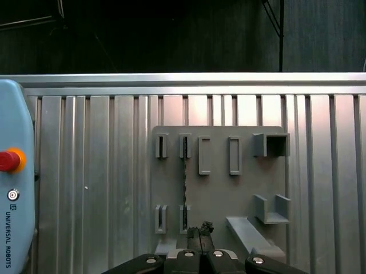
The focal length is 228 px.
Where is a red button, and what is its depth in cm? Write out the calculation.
Pixel: (8, 160)
Endpoints: (10, 151), (10, 171)
Apparent size = 171 - 151 = 20 px
Physical size: about 2.8 cm
Distance = focal length * physical size / apparent size = 228 * 2.8 / 20 = 31.9 cm
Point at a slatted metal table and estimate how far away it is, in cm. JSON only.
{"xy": [98, 189], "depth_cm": 35.8}
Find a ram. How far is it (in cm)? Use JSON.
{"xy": [184, 181], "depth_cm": 34.8}
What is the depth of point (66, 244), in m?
0.352
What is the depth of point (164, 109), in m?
0.365
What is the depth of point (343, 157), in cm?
36.1
